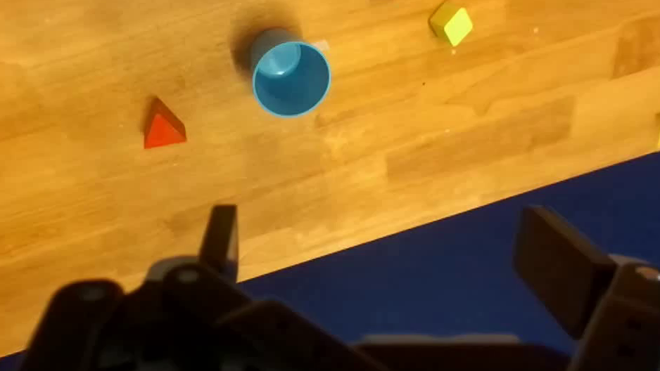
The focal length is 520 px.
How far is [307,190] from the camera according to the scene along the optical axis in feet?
2.195

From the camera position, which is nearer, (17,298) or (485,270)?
(17,298)

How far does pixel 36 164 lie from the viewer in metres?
0.554

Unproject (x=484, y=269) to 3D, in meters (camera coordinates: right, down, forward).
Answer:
(0.275, 0.151, 0.953)

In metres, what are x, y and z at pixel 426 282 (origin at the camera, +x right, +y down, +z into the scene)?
(0.171, 0.175, 0.948)

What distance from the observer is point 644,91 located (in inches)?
29.03

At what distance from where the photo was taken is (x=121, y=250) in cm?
63.7

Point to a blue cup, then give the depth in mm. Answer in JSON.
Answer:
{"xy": [289, 81], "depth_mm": 574}

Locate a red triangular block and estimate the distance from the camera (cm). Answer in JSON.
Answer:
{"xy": [165, 127], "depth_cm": 53.5}

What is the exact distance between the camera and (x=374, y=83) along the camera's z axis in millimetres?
618

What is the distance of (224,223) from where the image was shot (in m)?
0.140

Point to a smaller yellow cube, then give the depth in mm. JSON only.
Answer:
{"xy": [452, 24], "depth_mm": 579}

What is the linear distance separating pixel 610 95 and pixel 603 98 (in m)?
0.010

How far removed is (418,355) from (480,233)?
950 millimetres

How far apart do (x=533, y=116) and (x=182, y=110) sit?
455 millimetres

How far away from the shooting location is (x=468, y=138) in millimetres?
697

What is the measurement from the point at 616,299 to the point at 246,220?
58.2 cm

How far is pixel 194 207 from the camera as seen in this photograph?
63.6 centimetres

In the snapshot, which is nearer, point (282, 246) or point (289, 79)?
point (289, 79)

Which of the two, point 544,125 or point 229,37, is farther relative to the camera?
point 544,125
